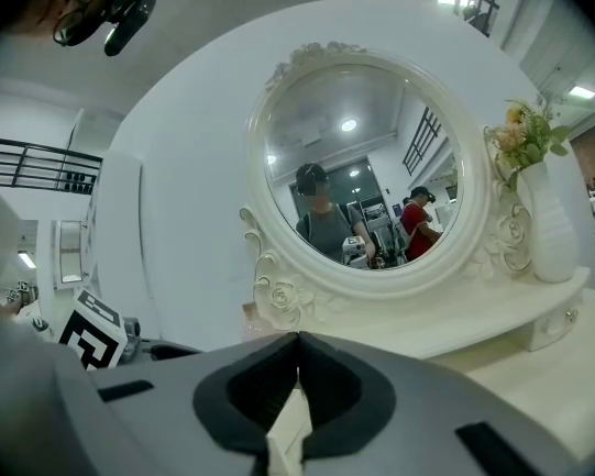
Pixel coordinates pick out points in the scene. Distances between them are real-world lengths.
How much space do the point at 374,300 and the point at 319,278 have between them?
114 millimetres

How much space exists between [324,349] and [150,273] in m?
0.960

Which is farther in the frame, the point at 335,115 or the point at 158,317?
the point at 158,317

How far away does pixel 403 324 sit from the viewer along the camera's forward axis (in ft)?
0.806

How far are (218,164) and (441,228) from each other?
24.70 inches

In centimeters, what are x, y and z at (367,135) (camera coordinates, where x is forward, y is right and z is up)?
(34.1, 16.2, 24.1)

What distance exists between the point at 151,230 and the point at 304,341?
0.931 metres

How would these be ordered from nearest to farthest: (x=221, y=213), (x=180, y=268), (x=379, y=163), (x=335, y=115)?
(x=379, y=163) < (x=335, y=115) < (x=221, y=213) < (x=180, y=268)

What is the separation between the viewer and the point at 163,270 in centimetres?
60.5

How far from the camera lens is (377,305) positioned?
281 mm

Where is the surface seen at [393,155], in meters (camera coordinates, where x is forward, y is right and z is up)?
(0.320, 0.209, 0.186)

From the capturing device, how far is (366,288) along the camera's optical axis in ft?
0.918

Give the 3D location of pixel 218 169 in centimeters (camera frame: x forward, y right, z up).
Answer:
(49.3, -25.4, 22.3)

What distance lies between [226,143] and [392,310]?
646 mm

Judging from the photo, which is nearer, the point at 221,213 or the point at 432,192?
the point at 432,192

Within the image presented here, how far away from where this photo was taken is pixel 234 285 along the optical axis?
1.474 ft

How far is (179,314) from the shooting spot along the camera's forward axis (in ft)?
1.816

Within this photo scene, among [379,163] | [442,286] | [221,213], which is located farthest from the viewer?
[221,213]

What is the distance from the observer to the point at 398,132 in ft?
1.035

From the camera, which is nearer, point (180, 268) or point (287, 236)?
point (287, 236)

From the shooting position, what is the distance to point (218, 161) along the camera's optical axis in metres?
0.495

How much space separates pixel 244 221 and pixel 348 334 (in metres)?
0.340

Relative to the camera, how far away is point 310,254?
1.059 ft
